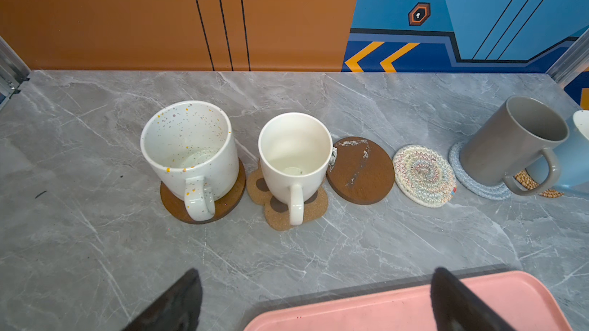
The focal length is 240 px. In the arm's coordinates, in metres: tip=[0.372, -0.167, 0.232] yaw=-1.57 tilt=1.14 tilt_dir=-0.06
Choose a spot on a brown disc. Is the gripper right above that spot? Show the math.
Brown disc: at (360, 176)
Spot straight below the gripper: (287, 327)
Offset right in the picture ~ 0.098 m
Offset up in the picture ~ 0.174 m
Picture right, in the arm's axes = (cos(yaw), sin(yaw)) = (cos(-1.57), sin(-1.57)) = (0.001, -1.000)
Picture up, in the arm's axes = (-sin(yaw), cos(yaw)) = (1.000, 0.001)
Move = offset right * picture right + offset up * picture up = 0.098 * (0.001, -1.000) + 0.174 * (1.000, 0.001) = (0.174, -0.098) m
New position = tip + move = (0.372, -0.167) + (0.174, -0.098) = (0.546, -0.265) m
Distance to move = sqrt(0.174**2 + (-0.098)**2) = 0.200 m
Lined up (within 0.02 m)? 0.200 >= 0.02, so no
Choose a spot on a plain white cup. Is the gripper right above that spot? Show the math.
Plain white cup: at (295, 143)
Spot straight below the gripper: (287, 327)
Offset right in the picture ~ -0.005 m, ignoring height (the point only appears right of the landing spot because of the viewpoint)
Offset up in the picture ~ 0.182 m
Picture right, in the arm's axes = (cos(yaw), sin(yaw)) = (cos(-1.57), sin(-1.57)) = (0.001, -1.000)
Picture up, in the arm's axes = (-sin(yaw), cos(yaw)) = (1.000, 0.001)
Move = offset right * picture right + offset up * picture up = -0.005 * (0.001, -1.000) + 0.182 * (1.000, 0.001) = (0.182, 0.005) m
New position = tip + move = (0.372, -0.167) + (0.182, 0.005) = (0.554, -0.162) m
Distance to move = sqrt(0.182**2 + 0.005**2) = 0.182 m
Lined up (within 0.02 m)? 0.182 >= 0.02, so no
